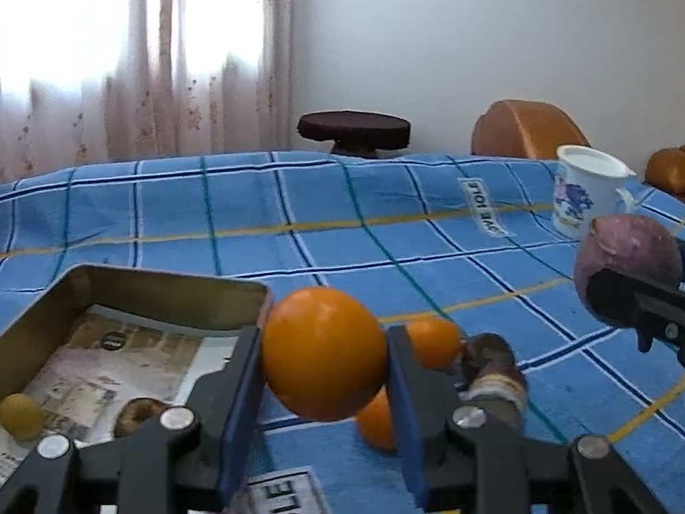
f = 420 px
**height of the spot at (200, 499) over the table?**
10.7 centimeters

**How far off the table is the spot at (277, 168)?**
5.0 centimeters

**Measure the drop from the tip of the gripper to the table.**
9.3 centimeters

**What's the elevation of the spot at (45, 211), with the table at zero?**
2.9 centimeters

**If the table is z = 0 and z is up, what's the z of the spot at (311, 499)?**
0.0 centimeters

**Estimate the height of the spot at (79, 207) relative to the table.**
3.1 centimeters

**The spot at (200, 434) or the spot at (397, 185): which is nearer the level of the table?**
the spot at (397, 185)

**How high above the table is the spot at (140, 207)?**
2.6 centimeters

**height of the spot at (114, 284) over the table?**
3.0 centimeters

